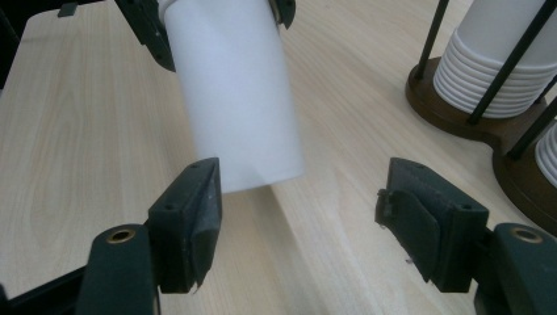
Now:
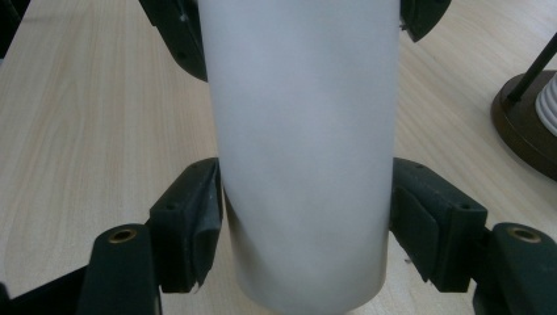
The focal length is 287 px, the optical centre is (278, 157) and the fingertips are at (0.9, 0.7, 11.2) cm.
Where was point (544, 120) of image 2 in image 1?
[438, 91]
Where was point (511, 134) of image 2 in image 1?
[418, 104]
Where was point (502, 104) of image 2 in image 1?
[410, 82]
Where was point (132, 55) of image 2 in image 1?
[119, 68]
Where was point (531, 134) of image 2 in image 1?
[431, 102]
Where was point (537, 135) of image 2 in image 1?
[435, 103]
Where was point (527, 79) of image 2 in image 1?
[423, 62]
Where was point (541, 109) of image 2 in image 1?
[436, 83]
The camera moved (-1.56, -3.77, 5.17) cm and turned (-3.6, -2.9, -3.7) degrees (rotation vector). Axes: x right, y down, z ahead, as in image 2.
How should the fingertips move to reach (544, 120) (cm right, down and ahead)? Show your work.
In image 1: (438, 91)
Lens distortion: small
With the camera's turn undone = (438, 91) rotated by (3.6, 2.9, 3.7) degrees = (465, 81)
Shift in x = 465 - 544 = -79 px
Pixels from centre = 465 - 278 = 187 px
Depth = (focal length × move right - pixels from centre × move ahead) / shift = (287 × (-1.56) - 187 × 5.17) / (-79) = (-447.72 - 966.79) / (-79) = -1414.51 / (-79) = 17.9 cm
Right of the camera ≈ 16.8 cm
Down from the camera ≈ -2.4 cm
From the fingertips = (right, down, depth) - fingertips = (16.8, -2.4, 17.9) - (0.9, 0.7, 11.2) = (15.9, -3.1, 6.7) cm
Is that point where the fingertips would close? no
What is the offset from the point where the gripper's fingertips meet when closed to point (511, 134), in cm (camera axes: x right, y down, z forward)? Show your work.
In image 1: (418, 104)
Lens distortion: small
With the camera's turn undone = (418, 104) rotated by (3.6, 2.9, 3.7) degrees = (442, 93)
Shift in x = 442 - 511 = -69 px
Pixels from centre = 442 - 278 = 164 px
Depth = (focal length × move right - pixels from centre × move ahead) / shift = (287 × (-1.56) - 164 × 5.17) / (-69) = (-447.72 - 847.88) / (-69) = -1295.6 / (-69) = 18.8 cm
Right of the camera ≈ 15.5 cm
Down from the camera ≈ -1.5 cm
From the fingertips = (right, down, depth) - fingertips = (15.5, -1.5, 18.8) - (0.9, 0.7, 11.2) = (14.6, -2.2, 7.6) cm
Is that point where the fingertips would close? no
